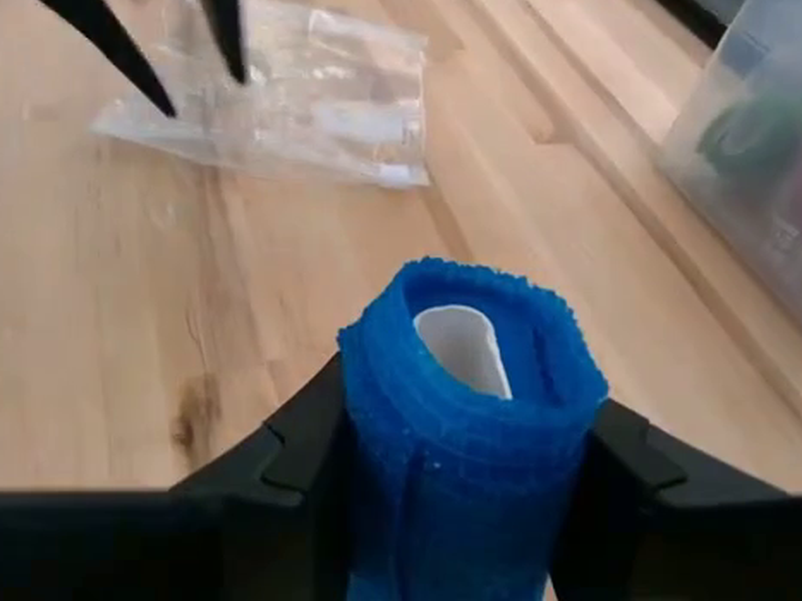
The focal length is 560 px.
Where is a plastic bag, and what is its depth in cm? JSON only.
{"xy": [325, 114], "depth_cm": 31.4}
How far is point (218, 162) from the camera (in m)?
0.275
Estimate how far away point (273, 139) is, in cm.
29.3
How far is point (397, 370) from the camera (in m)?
0.075
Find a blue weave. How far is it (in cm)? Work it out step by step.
Position in the image: (466, 466)
Endpoints: (356, 430), (588, 430)
Apparent size = 588 - 356 = 232 px
Physical size ≈ 3.1 cm
Depth = focal length × physical size / apparent size = 560 × 3.1 / 232 = 7.5 cm
